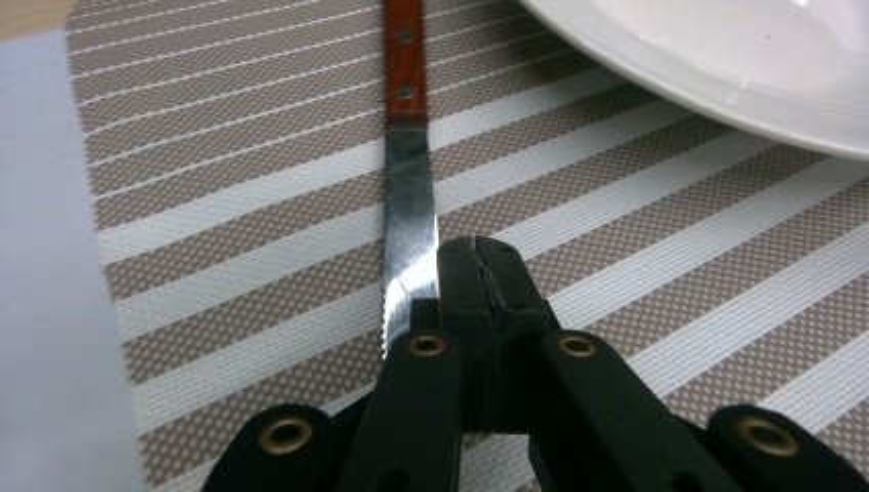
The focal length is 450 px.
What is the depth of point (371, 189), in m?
0.129
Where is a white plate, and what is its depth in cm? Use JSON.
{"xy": [755, 60], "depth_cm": 15.6}
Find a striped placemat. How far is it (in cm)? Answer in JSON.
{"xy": [685, 226], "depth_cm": 12.9}
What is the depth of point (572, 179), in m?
0.135
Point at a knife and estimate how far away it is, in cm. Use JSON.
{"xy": [408, 199], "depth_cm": 11.8}
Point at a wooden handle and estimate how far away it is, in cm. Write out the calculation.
Pixel: (406, 48)
Endpoints: (386, 61), (423, 61)
Apparent size = 423 - 386 = 37 px
Physical size ≈ 1.3 cm
Depth = focal length · physical size / apparent size = 450 · 1.3 / 37 = 15.8 cm
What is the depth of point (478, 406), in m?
0.077
